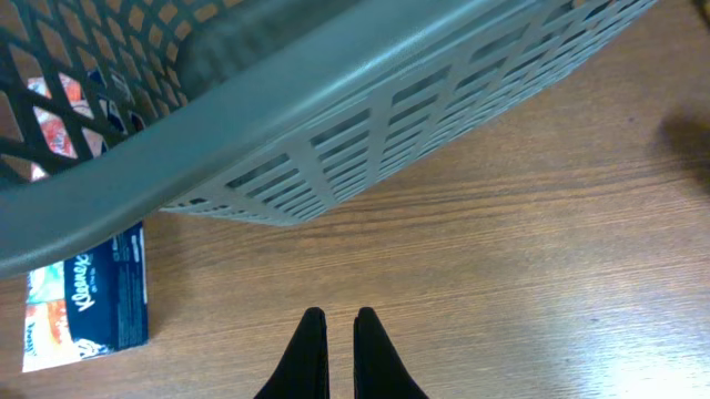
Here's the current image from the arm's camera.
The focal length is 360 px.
1. In the actual world, the spot at (x=89, y=131) is how far from the long Kleenex tissue pack at (x=82, y=316), in centimeters?
19.2 cm
2. I want to know how far the long Kleenex tissue pack at (x=82, y=316) is from the camera. Answer in centimeters.
28.8 cm
3. Tell me the distance between the camera and the spot at (x=605, y=263). Answer in centimeters.
32.4 cm
4. Can you tell how far the spot at (x=231, y=145) is from the camera, in centimeters?
7.2 cm
